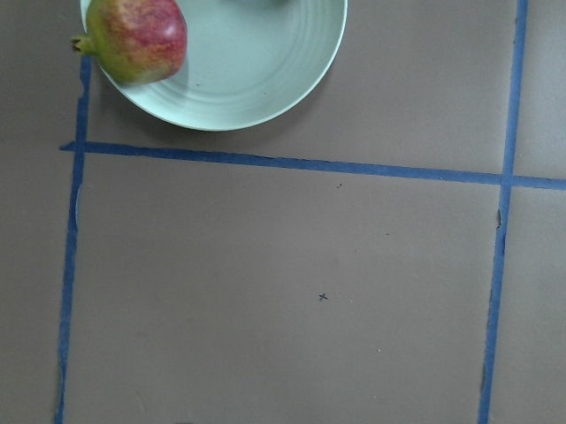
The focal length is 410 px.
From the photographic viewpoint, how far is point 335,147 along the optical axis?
38.7 cm

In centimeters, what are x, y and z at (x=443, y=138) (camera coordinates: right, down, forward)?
(15.2, -6.9, 39.0)

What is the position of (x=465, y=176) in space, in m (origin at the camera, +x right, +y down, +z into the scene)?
(0.174, -0.033, 0.391)

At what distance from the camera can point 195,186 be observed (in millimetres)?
384

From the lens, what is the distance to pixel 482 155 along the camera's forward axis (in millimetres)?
391

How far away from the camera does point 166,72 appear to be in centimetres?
33.8

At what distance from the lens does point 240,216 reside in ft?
1.265

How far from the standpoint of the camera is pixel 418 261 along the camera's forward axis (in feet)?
1.284

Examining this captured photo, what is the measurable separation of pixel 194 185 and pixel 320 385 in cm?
22.6

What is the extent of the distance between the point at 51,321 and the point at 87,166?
150 mm

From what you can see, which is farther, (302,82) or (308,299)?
(308,299)

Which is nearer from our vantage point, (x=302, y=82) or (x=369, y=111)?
(x=302, y=82)

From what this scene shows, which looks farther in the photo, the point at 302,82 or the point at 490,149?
the point at 490,149

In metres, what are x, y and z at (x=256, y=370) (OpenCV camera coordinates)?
(-0.026, 0.152, 0.389)

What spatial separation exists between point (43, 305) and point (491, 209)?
43.3 centimetres

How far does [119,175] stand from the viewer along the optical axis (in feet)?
1.252

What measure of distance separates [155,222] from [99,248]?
0.188 ft

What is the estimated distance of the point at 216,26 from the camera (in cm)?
37.6

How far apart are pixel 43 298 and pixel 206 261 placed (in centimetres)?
15.6

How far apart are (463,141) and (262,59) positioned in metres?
0.206

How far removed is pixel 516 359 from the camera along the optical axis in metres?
0.396
